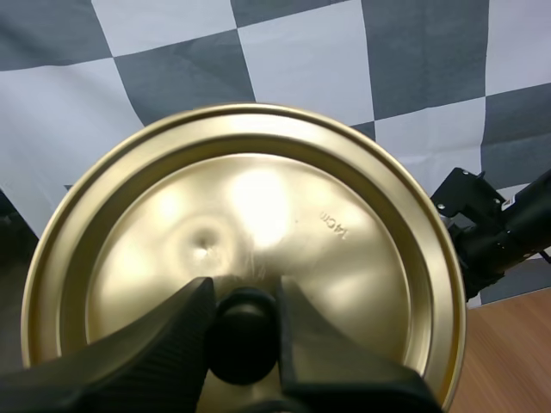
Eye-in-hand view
direct distance the point at (251, 57)–the point at (213, 41) (mm) = 48
estimated depth of the point at (320, 212) (mm) = 148
estimated depth of the point at (213, 41) (mm) = 390
the point at (237, 70) distance to camera (mm) = 409
measured depth of the point at (251, 57) (mm) = 404
more distant of the point at (276, 238) / the point at (467, 28) = point at (467, 28)
